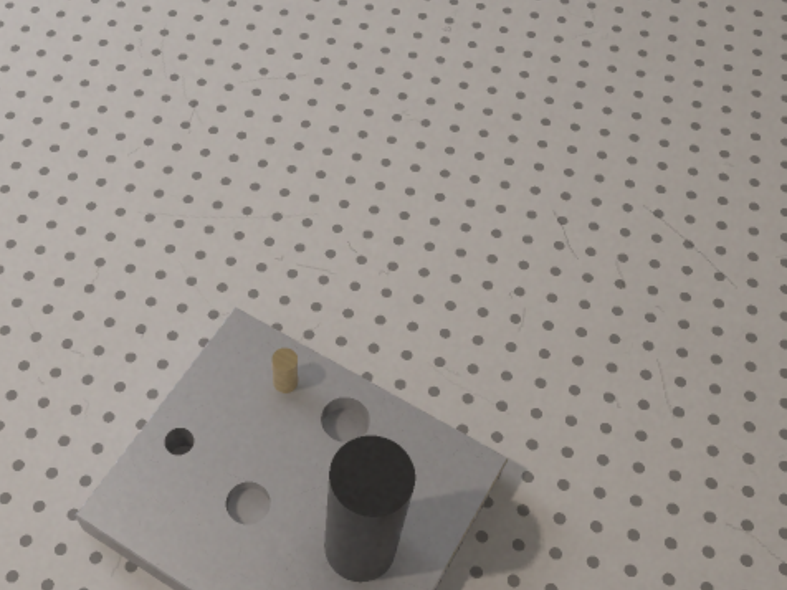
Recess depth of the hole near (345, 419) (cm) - 0.8 cm
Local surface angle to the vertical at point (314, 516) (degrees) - 90 degrees
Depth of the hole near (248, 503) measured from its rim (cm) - 0.5 cm
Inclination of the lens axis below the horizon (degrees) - 59 degrees
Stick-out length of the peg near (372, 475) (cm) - 5.2 cm
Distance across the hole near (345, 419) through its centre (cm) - 1.4 cm
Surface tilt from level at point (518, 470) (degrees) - 0 degrees
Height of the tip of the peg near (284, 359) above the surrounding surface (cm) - 1.4 cm
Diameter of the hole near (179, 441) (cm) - 0.8 cm
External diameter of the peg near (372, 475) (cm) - 1.9 cm
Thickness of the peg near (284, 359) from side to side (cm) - 0.7 cm
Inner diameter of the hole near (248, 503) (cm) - 1.2 cm
